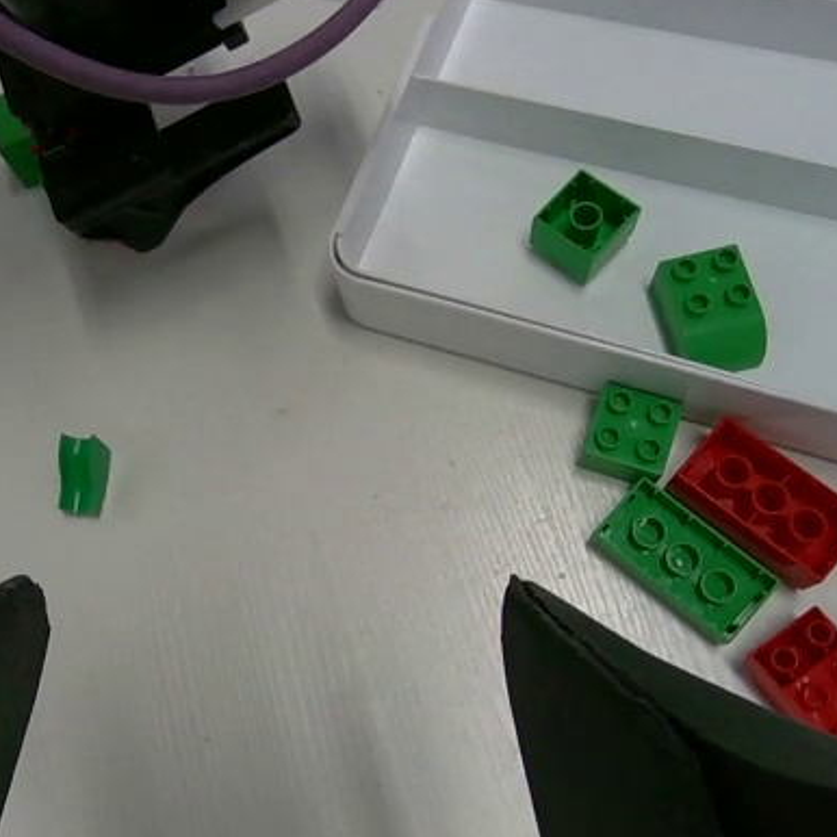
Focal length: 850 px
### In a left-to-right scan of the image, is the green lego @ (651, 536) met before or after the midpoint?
after

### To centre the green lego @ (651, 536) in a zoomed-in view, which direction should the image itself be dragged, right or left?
left

